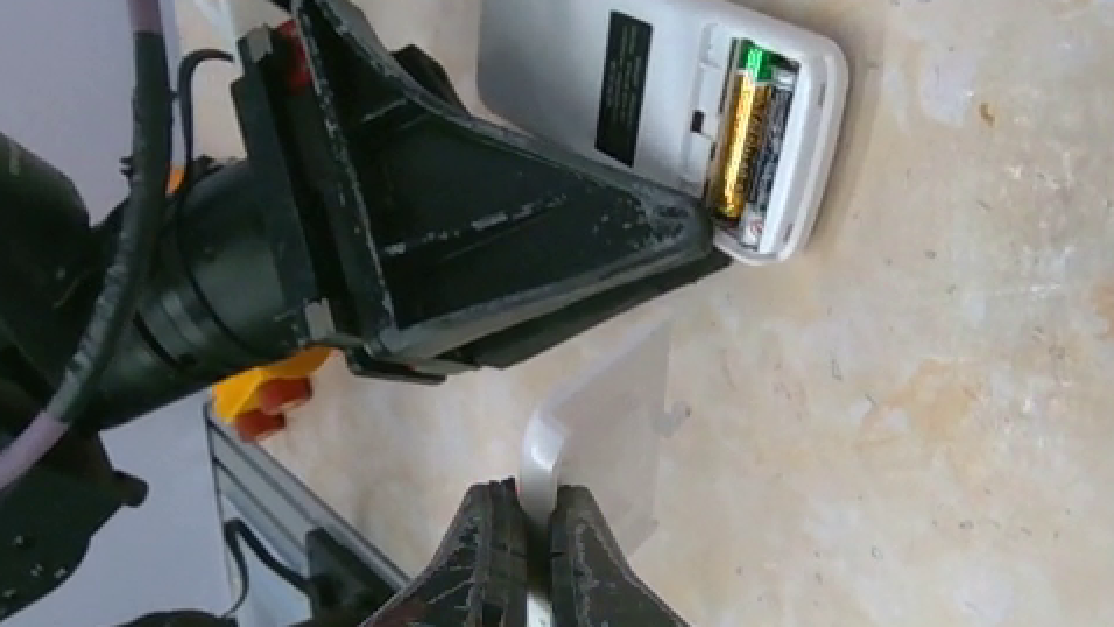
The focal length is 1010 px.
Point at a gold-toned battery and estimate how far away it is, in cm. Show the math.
Location: (728, 192)
Edge pixels: (721, 217), (756, 77)
Size in pixels = sqrt((756 - 721)**2 + (217 - 77)**2) = 144 px
Real size ~ 3.4 cm
Distance from the camera = focal length * real size / size in pixels = 1010 * 3.4 / 144 = 23.8 cm
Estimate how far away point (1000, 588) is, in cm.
22.0
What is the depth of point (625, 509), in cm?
16.2
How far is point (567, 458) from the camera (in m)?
0.134
